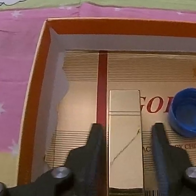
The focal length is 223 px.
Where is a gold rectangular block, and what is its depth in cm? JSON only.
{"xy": [125, 138], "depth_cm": 10.9}
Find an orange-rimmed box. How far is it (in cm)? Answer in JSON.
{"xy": [189, 29], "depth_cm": 14.7}
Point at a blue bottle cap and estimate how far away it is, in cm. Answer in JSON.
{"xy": [192, 112], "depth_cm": 13.5}
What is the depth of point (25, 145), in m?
0.097
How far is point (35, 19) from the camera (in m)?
0.178
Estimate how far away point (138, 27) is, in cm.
14.5
